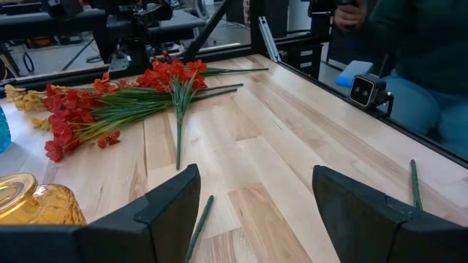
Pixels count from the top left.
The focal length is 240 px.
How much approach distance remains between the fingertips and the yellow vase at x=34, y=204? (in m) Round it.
Around 0.04 metres forward.

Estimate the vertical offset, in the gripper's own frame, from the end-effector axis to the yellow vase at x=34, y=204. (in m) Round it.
Go 0.05 metres down.

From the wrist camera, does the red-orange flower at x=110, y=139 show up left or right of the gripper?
Left, I think.

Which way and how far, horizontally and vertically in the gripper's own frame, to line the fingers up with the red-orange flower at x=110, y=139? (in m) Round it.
Shift 0.21 metres left and 0.08 metres down.

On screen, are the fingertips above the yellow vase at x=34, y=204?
Yes.

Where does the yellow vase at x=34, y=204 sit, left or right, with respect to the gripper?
I'm going with left.

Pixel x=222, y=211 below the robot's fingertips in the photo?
Yes.

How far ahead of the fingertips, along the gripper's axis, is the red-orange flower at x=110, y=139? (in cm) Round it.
25 centimetres in the pointing direction.

